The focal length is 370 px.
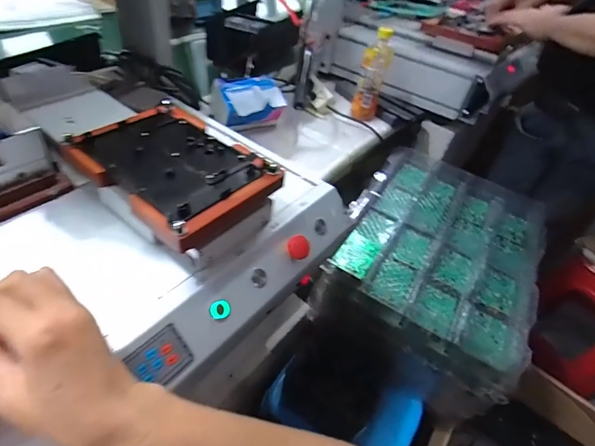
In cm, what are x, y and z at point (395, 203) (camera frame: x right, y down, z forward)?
(21.6, -4.5, 84.9)

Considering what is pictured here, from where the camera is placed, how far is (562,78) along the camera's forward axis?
2.710ft

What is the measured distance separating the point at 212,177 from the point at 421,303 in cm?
44.8

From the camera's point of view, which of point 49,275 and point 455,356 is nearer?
point 49,275

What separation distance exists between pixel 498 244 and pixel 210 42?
978 millimetres

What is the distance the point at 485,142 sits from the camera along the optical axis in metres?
1.24

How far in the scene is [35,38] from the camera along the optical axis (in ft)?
4.14

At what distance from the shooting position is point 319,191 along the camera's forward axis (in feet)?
1.66

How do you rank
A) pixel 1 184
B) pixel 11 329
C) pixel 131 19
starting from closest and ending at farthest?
pixel 11 329, pixel 1 184, pixel 131 19

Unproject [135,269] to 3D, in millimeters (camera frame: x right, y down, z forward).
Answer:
(-169, 49, 372)

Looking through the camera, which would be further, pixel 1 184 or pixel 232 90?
pixel 232 90

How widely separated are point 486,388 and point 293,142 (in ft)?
2.00

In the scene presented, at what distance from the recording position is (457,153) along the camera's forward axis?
126.0 cm

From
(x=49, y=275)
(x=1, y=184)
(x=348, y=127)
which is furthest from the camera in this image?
(x=348, y=127)

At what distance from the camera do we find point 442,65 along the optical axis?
3.238ft

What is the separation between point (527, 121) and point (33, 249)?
108.3cm

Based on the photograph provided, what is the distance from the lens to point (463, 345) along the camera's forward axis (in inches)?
24.12

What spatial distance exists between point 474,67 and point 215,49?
725mm

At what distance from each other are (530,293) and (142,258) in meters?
0.66

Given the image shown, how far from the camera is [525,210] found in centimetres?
90.2

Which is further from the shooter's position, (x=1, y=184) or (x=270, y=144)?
(x=270, y=144)

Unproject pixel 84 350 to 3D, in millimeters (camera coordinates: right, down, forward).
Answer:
(-132, 79, 219)

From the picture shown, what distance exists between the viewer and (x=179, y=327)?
1.126 feet
